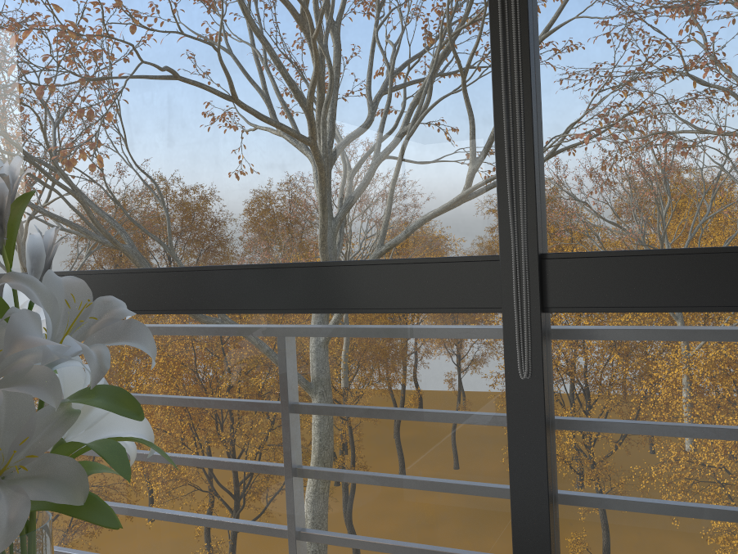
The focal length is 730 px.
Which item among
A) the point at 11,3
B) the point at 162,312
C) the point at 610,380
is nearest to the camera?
the point at 162,312

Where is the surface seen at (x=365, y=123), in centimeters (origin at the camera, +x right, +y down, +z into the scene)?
(-7, -307, 1443)

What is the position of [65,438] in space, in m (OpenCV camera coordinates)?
(-0.46, 0.24, 1.11)

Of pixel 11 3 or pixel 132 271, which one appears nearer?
pixel 132 271

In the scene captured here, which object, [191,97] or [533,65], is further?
[191,97]

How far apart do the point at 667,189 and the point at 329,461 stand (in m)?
23.2

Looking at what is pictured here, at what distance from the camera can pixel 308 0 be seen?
42.8 feet

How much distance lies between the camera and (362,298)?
1.27 meters

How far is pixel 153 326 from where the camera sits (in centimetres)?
539

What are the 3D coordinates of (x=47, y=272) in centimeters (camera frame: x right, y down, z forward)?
(-45, -1, 103)

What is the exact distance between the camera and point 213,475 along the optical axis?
115 ft

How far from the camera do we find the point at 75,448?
103 cm

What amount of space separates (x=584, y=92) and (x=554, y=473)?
7.24 ft

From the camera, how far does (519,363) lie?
1.14 metres

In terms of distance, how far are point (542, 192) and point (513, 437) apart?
372 centimetres

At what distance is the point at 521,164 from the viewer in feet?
3.66

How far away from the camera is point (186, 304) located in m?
1.44

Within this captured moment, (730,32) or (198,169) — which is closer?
(730,32)

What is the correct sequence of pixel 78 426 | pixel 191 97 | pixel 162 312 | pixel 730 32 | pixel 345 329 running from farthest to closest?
pixel 345 329 → pixel 191 97 → pixel 730 32 → pixel 162 312 → pixel 78 426

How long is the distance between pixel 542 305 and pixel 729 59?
6.75 ft

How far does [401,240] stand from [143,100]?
9209mm

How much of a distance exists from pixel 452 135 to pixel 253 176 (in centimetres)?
96

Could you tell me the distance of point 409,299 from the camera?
123cm
